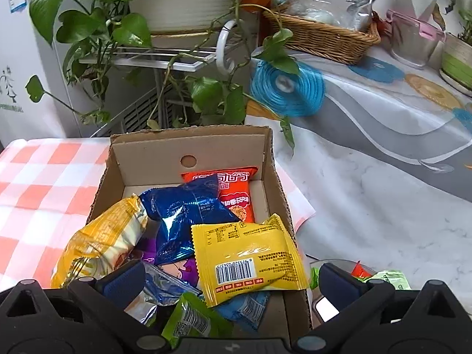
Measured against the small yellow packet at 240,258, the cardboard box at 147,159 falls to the left in the image.
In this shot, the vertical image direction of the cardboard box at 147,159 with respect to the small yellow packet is up.
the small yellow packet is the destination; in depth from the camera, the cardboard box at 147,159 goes closer
